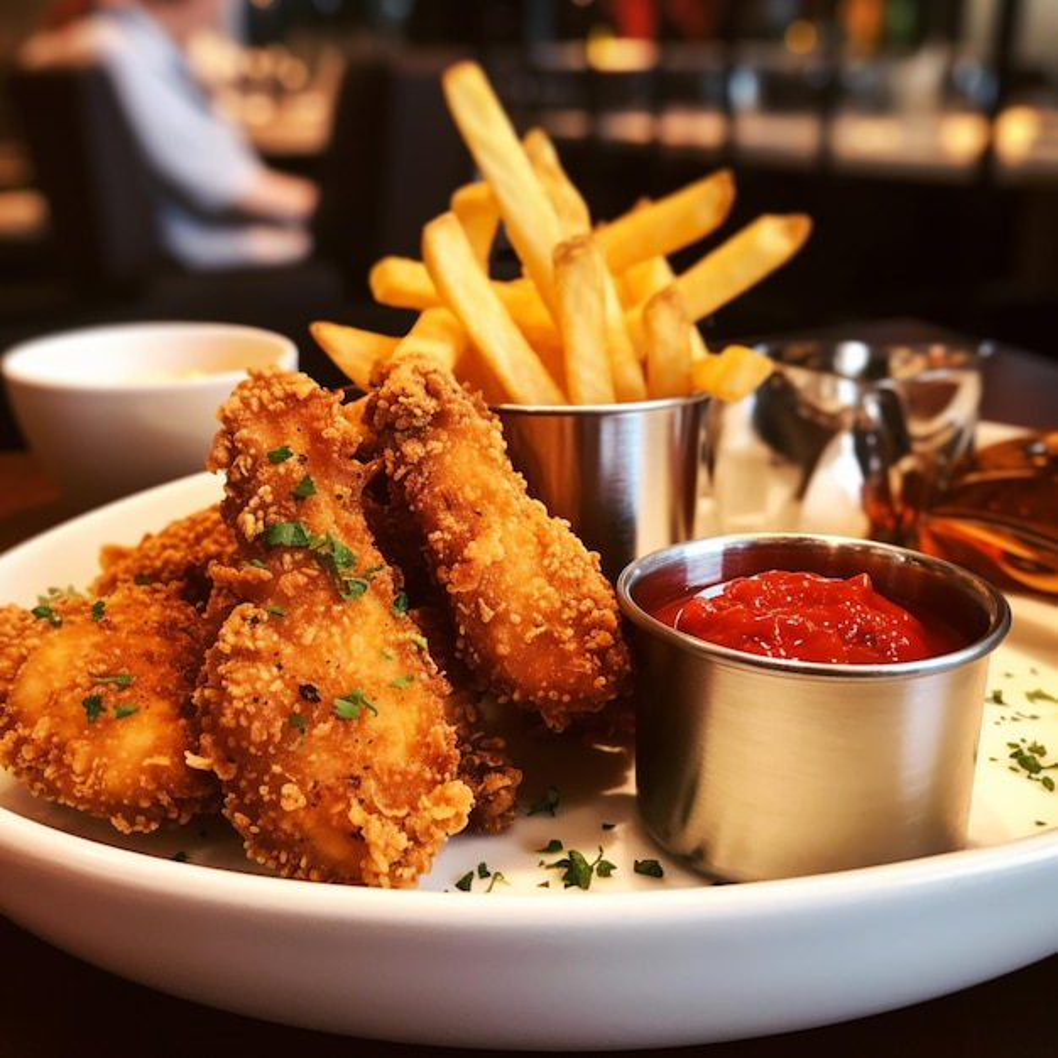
From the lens, the fried chicken tender at [318, 656] is about 310 millimeters away.
Pixel [656, 526] is farther from the camera than pixel [403, 485] by 54 millimeters.
The metal cup rim at [818, 668] sits 300 millimeters from the camera.
Measured point to point, the metal cup rim at [818, 668] and the fried chicken tender at [318, 656] are 80 millimeters apart.
Along the camera's viewing axis, pixel [458, 460] is 337 millimeters out.
